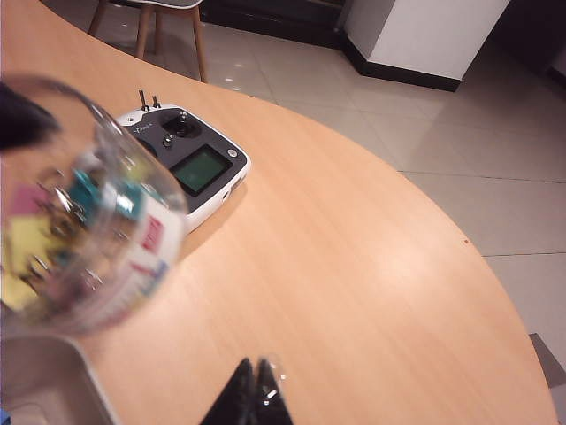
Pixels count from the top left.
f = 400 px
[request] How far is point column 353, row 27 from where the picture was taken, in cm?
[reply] 319.7
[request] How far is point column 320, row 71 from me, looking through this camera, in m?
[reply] 2.971
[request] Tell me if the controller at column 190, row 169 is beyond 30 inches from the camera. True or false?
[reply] false
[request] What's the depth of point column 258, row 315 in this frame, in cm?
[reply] 40.6
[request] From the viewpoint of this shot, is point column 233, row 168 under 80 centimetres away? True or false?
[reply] true
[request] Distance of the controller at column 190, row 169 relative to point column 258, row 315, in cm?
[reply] 18.1
